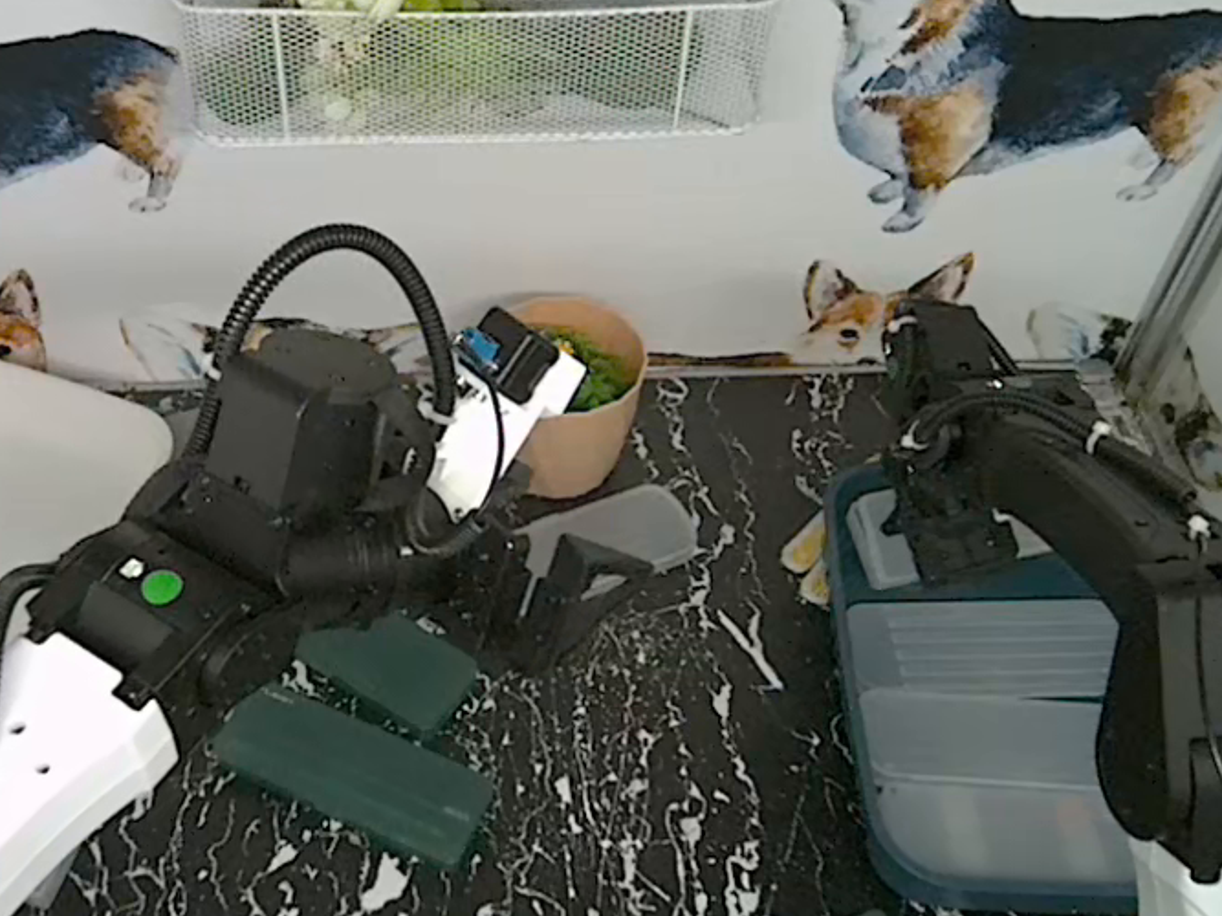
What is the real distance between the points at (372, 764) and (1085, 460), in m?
0.52
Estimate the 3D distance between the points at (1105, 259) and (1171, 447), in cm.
19.4
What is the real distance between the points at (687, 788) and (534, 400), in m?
0.47
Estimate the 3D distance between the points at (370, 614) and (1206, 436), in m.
0.93
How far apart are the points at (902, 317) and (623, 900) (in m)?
0.43
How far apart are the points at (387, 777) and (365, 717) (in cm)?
5.5
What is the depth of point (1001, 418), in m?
0.77
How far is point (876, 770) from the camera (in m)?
0.94
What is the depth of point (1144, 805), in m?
0.61
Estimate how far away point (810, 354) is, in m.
1.27
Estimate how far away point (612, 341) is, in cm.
114.2
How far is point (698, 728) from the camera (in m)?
1.02
